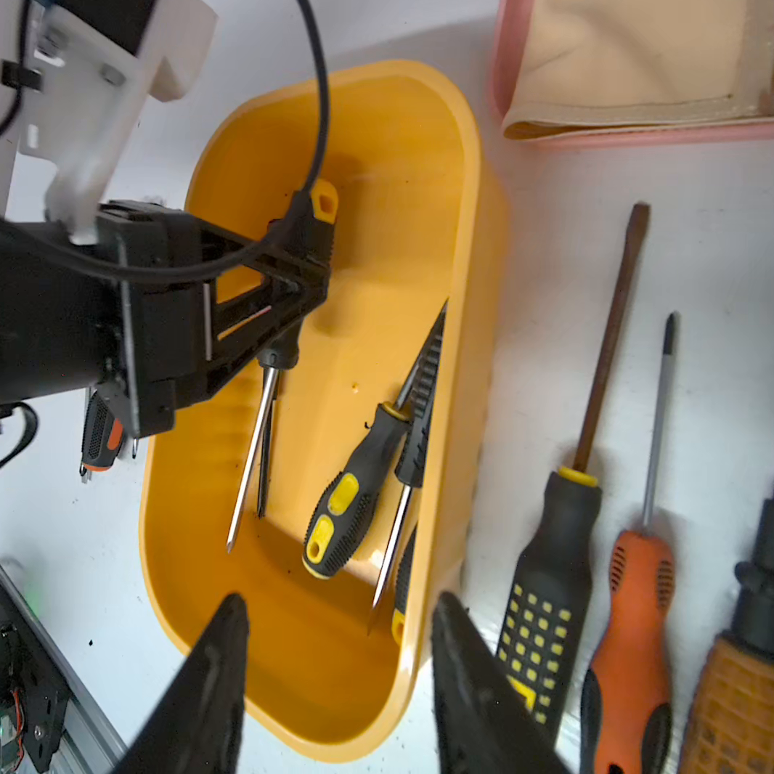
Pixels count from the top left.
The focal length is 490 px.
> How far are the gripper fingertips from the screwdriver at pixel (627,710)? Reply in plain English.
Distance from the claw tips to the screwdriver at pixel (627,710) is estimated at 129 mm.
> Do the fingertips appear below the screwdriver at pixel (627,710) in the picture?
No.
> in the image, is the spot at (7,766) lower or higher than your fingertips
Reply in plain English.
The spot at (7,766) is lower in the image.
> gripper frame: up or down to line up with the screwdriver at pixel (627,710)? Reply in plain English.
In the tool frame, the vertical direction toward the screwdriver at pixel (627,710) is down.
